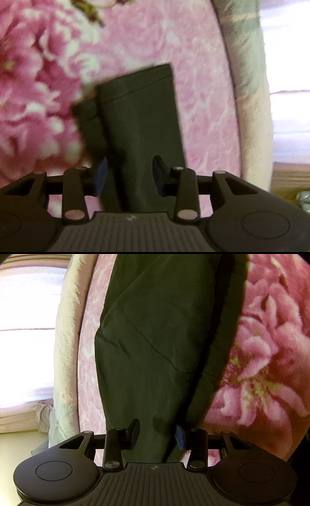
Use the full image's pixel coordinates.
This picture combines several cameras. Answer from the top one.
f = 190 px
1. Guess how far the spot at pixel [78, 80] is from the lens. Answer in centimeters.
16.9 cm
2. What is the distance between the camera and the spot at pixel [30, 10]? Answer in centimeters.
11.9 cm
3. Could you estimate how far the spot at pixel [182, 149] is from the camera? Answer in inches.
12.3 in
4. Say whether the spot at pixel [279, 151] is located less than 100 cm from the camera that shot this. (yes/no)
no
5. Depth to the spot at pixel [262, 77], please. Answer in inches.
26.8 in
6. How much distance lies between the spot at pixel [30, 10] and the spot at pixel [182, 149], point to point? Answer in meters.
0.282 m
